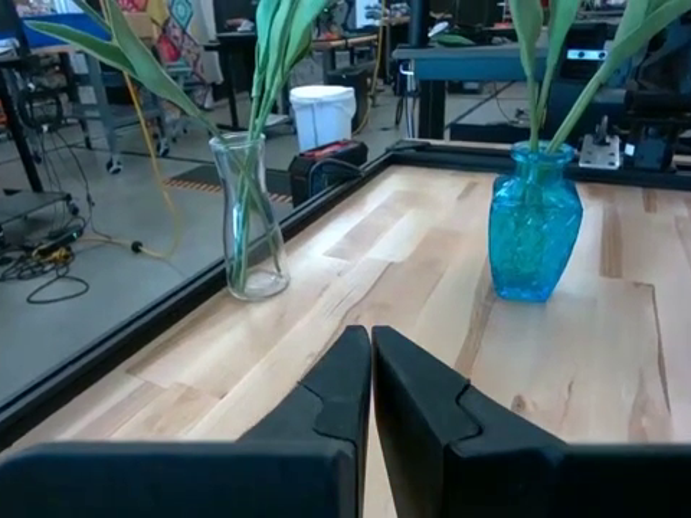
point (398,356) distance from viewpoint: 8.8 centimetres
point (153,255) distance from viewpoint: 240.0 centimetres
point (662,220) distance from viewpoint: 53.7 centimetres
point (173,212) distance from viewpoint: 294.2 centimetres
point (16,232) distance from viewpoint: 274.7 centimetres
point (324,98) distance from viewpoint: 309.5 centimetres
